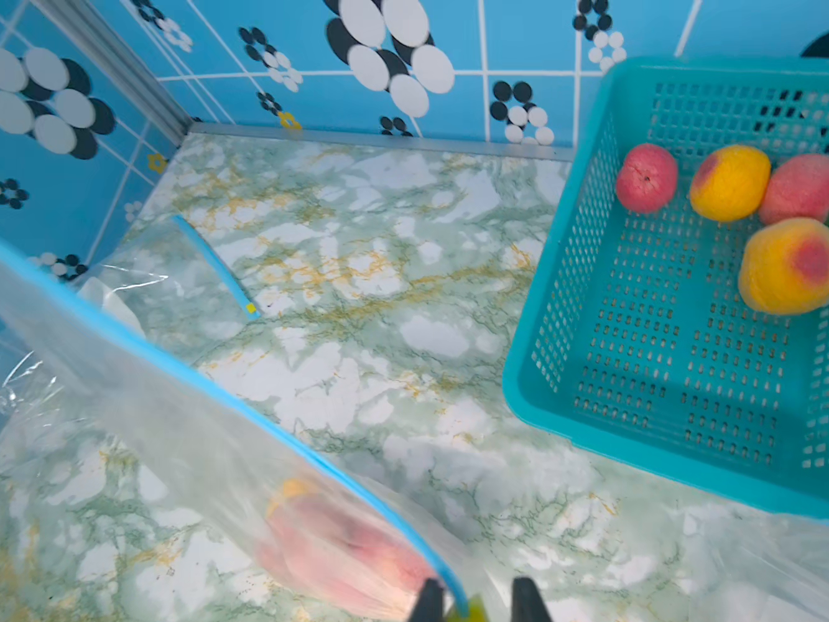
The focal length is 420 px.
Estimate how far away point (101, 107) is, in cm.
62.7
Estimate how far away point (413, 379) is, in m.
0.445
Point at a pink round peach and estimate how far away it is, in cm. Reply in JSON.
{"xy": [648, 180], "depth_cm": 41.5}
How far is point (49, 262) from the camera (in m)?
0.616
